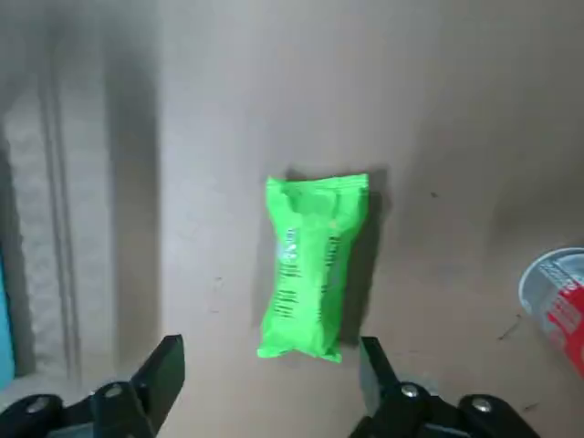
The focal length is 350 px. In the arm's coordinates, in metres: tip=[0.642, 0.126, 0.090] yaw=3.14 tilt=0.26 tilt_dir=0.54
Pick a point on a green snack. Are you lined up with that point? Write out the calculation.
Green snack: pixel (317, 216)
Spot straight below the gripper: (298, 293)
Offset right in the image: about 0.010 m
Offset up in the image: about 0.045 m
Image right, in the arm's axes = (cos(yaw), sin(yaw)) = (cos(3.14), sin(3.14)) = (-1.000, 0.002)
Image up, in the arm's axes = (-sin(yaw), cos(yaw)) = (-0.002, -1.000)
Move = offset right * image right + offset up * image up = 0.010 * (-1.000, 0.002) + 0.045 * (-0.002, -1.000) = (-0.010, -0.045) m
Target = tip + move = (0.642, 0.126) + (-0.010, -0.045) = (0.632, 0.081) m
Distance to move = sqrt((-0.010)^2 + (-0.045)^2) = 0.046 m
Lined up (within 0.02 m)? 0.046 >= 0.02, so no
